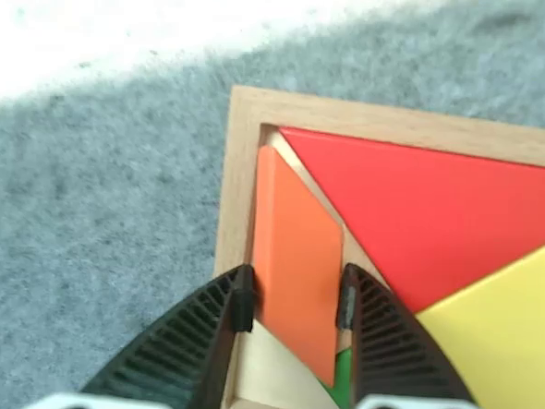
The orange parallelogram near <295, 245> is how far from the camera? Use a full sentence.

The distance from the camera to the orange parallelogram near <295, 245> is 11.6cm.

how far away is the point at <494, 113> from the orange parallelogram near <295, 245>
Use a full sentence.

As the crow flies, the orange parallelogram near <295, 245> to the point at <494, 113> is 6.6cm.

What is the true 3D distance from the point at <485, 281> to the red triangle near <410, 208>? Use a full sentence.

Going straight from the point at <485, 281> to the red triangle near <410, 208> covers 2.9cm.

Tell me the distance from the viewpoint to the red triangle near <410, 208>. Use a full sentence.

Along the camera's viewing axis, the red triangle near <410, 208> is 11.7cm out.

camera to the point at <336, 160> distance pls
Use a full sentence.

Measured from the camera, the point at <336, 160> is 12.0cm away.

Verify: the point at <485, 281> has smaller depth from the camera than the point at <79, 281>. Write 1 for yes and 0 for no.

1

How far off is the point at <463, 401> from whoever took this picture? Use a full sentence.

From the viewpoint of this photo, the point at <463, 401> is 7.6cm away.

How far into the scene is the point at <507, 64>, counting from the camera? Use a full sentence.

The point at <507, 64> appears at a camera distance of 11.0cm.

